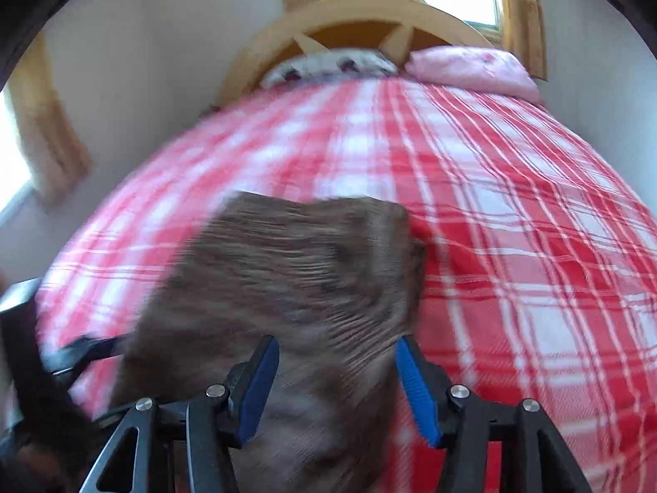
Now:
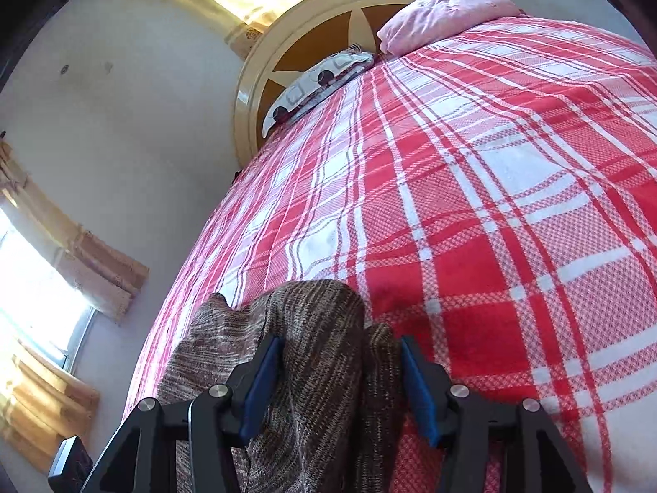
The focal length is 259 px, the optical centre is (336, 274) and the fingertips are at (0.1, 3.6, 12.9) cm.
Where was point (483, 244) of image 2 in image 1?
[466, 226]
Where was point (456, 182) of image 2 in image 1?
[455, 194]
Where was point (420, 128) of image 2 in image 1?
[434, 153]
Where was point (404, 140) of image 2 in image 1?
[423, 155]
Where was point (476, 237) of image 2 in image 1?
[463, 222]
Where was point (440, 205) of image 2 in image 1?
[445, 200]
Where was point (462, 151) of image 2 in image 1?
[462, 180]
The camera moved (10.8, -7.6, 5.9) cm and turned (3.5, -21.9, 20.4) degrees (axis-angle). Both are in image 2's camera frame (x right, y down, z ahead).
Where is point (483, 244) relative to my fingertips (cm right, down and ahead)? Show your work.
Match in image 1: (466, 226)
Lens distortion: too large to triangulate
Depth by eye ≈ 11.4 cm
Right of the camera ≈ 7.4 cm
Down from the camera ≈ -1.5 cm
From the fingertips = (right, down, depth) - fingertips = (7.4, -1.5, 11.4) - (0.1, 3.6, 12.9) = (7.3, -5.1, -1.5) cm
Would the fingertips close on that exact spot? no
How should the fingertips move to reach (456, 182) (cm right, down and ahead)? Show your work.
Match in image 1: (455, 194)
Lens distortion: large, but it has little effect on this depth
Without the rotation = (455, 194) rotated by (-3.5, 21.9, -20.4) degrees = (553, 126)
Disparity in x = 553 - 456 = 97 px
Pixels from centre = 553 - 336 = 217 px
Depth = (focal length × move right - pixels from centre × move ahead) / disparity = (259 × 10.8 - 217 × 5.9) / 97 = (2797.2 - 1280.3) / 97 = 1516.9 / 97 = 15.6 cm
Right of the camera ≈ 8.2 cm
Down from the camera ≈ -6.4 cm
From the fingertips = (right, down, depth) - fingertips = (8.2, -6.4, 15.6) - (0.1, 3.6, 12.9) = (8.1, -10.0, 2.7) cm
Would the fingertips close on that exact spot? no
